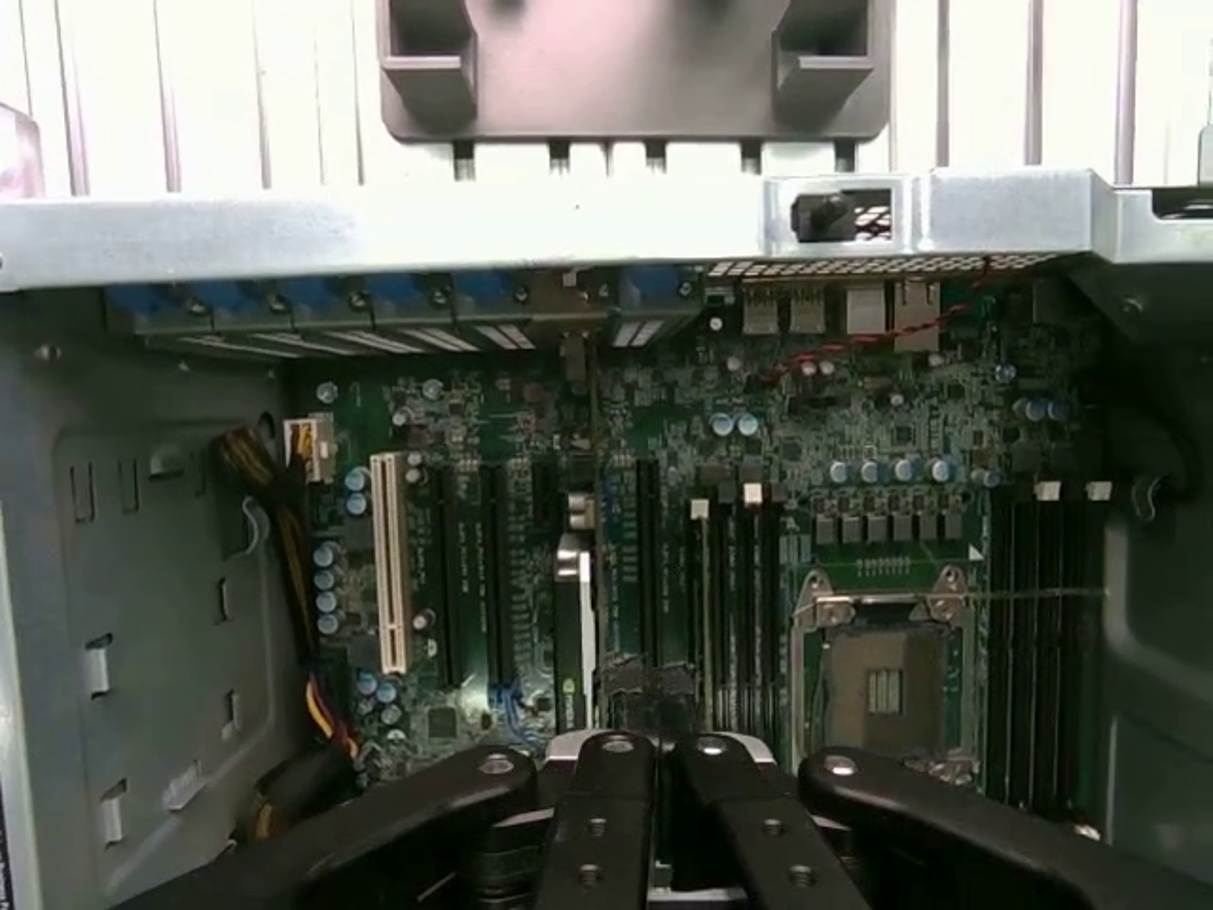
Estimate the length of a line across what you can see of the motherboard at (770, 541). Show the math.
Real size ≈ 31.4 cm
Opposite edges: (317, 541), (1090, 541)
Size in the image = 1090 - 317 = 773 px
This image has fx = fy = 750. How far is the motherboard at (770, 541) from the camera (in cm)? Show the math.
Depth = focal length * real size / size in the image = 750 * 31.4 / 773 = 30.5 cm
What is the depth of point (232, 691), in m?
0.248
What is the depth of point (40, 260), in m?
0.143
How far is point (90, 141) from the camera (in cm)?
30.5
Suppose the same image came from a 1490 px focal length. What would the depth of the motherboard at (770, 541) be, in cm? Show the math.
Depth = focal length * real size / size in the image = 1490 * 31.4 / 773 = 60.5 cm
